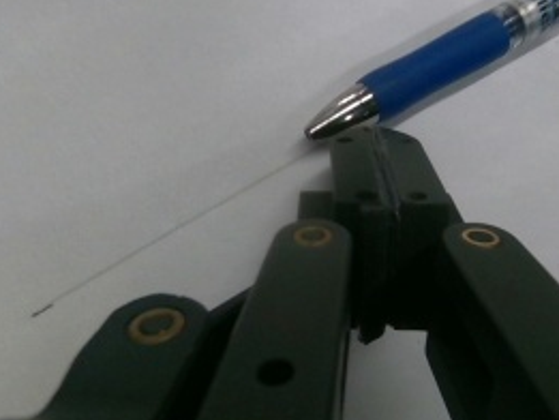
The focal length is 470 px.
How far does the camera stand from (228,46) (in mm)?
107

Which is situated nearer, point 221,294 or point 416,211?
point 416,211

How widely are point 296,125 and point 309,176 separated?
12 mm

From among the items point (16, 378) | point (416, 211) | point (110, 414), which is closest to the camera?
point (110, 414)

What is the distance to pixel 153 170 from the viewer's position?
103 millimetres

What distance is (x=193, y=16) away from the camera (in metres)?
0.107

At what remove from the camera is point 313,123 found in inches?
4.06

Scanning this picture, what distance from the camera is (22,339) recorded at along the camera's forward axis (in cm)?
9.8

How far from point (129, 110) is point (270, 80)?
0.031 metres

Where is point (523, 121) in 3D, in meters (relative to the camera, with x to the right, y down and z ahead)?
(0.063, -0.023, 0.113)

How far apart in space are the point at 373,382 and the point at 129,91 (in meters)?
0.084

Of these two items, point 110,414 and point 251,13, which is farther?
point 251,13

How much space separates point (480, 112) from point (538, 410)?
0.083 meters

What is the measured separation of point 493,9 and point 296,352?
0.096 m

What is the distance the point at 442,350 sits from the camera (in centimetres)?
7.8

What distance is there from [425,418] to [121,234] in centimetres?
7.9

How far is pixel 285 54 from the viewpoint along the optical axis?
10.8 centimetres

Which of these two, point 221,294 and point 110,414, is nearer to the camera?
point 110,414

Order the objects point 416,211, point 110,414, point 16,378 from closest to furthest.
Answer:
point 110,414 < point 416,211 < point 16,378

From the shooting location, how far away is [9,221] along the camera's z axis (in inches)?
3.92

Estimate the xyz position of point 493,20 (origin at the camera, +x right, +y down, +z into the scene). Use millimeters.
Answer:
(50, -45, 104)

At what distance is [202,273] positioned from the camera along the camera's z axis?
0.335 ft

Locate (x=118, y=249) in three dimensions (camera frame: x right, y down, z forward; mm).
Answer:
(-33, 8, 101)
